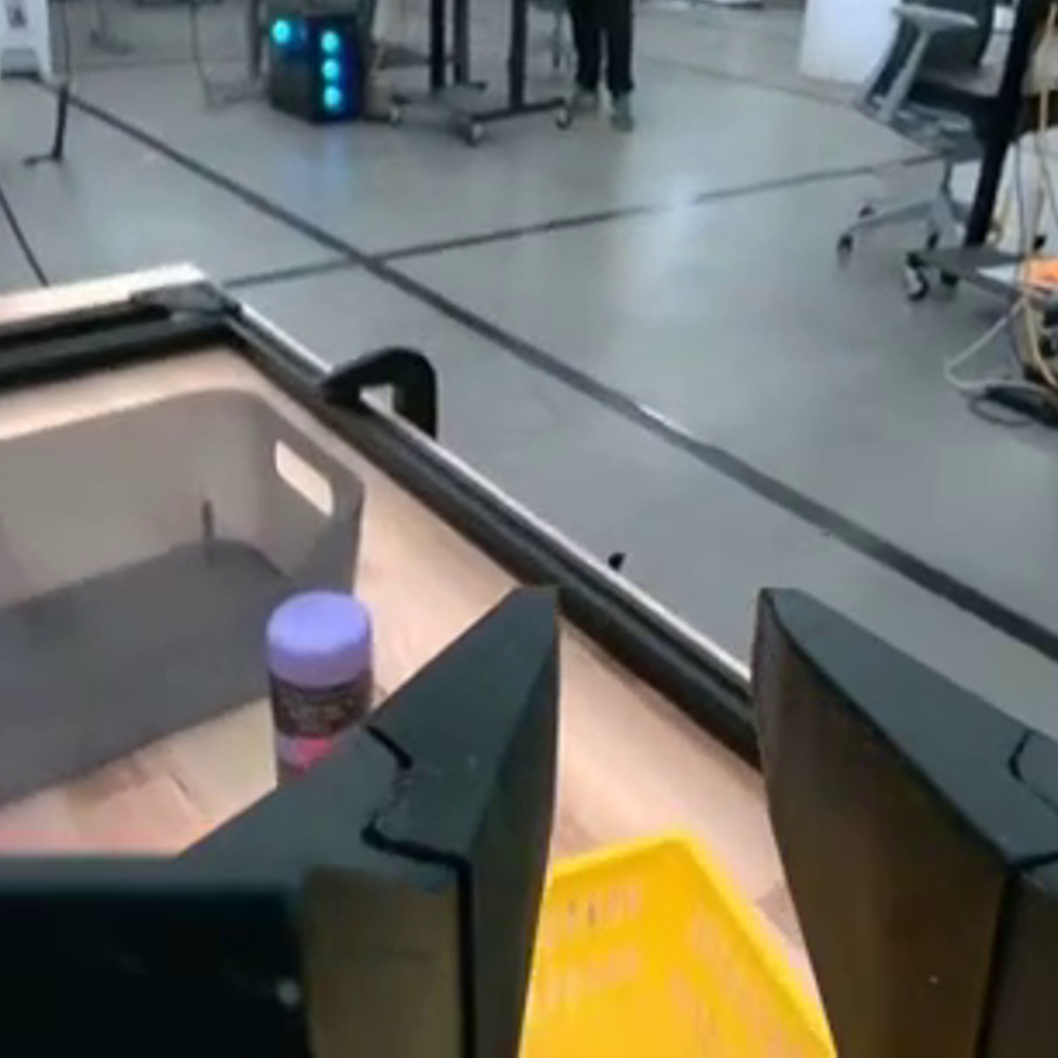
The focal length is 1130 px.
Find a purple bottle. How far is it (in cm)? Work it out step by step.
Location: (319, 624)
Opposite edges: (271, 686), (371, 686)
Size in pixels = 371 - 271 = 100 px
Physical size ≈ 3.1 cm
Depth = focal length · physical size / size in pixels = 1130 · 3.1 / 100 = 35.0 cm
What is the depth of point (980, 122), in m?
3.51
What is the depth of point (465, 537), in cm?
59.2
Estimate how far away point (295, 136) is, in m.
4.82
